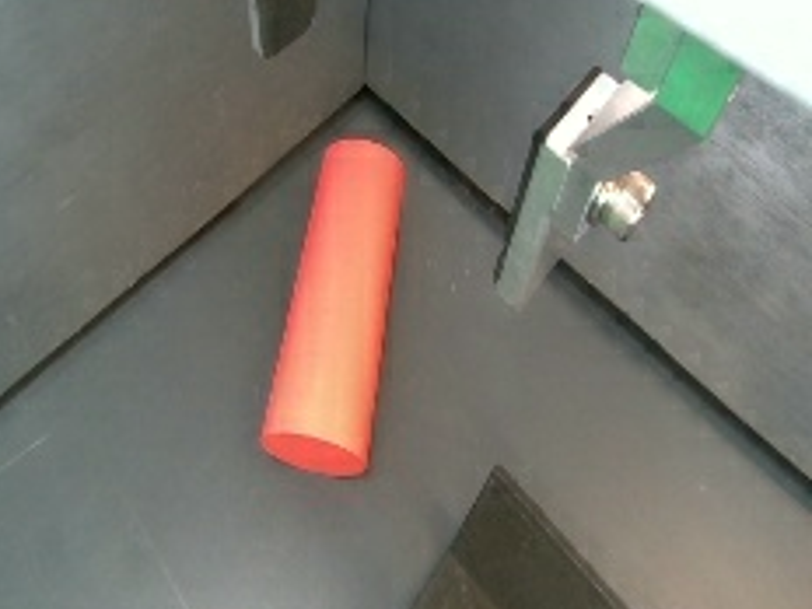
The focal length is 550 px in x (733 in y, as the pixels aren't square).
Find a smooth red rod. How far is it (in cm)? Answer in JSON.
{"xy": [337, 302], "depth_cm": 29.0}
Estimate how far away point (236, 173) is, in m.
0.362
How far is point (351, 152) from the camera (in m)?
0.341
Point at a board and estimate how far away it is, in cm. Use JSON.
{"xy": [677, 75], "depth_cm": 9.0}
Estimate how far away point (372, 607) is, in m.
0.255
